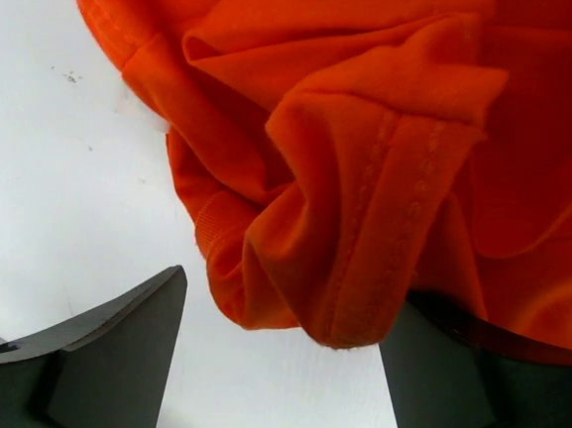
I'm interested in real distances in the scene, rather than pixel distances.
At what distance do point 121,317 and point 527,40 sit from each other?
11.8cm

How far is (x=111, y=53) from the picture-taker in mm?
119

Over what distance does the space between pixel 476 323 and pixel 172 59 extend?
10.8cm

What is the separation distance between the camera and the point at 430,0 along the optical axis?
0.091 m

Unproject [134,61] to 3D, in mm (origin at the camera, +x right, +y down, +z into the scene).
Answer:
(-44, -44, 114)

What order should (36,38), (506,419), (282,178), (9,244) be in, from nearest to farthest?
(506,419), (282,178), (36,38), (9,244)

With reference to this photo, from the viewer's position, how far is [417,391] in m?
0.098

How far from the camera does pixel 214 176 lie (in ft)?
0.417

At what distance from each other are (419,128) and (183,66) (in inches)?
2.95

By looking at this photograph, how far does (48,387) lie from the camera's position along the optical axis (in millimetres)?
62

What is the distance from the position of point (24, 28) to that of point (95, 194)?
0.083 m

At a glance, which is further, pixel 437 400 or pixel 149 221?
pixel 149 221

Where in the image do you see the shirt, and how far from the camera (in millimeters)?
(357, 134), 75 millimeters

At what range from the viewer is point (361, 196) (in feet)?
0.257

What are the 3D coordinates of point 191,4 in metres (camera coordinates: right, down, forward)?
(-0.028, -0.062, 0.116)

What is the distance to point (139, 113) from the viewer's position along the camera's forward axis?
0.172 m

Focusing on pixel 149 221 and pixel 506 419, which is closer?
pixel 506 419

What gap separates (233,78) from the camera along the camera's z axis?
10.7 cm
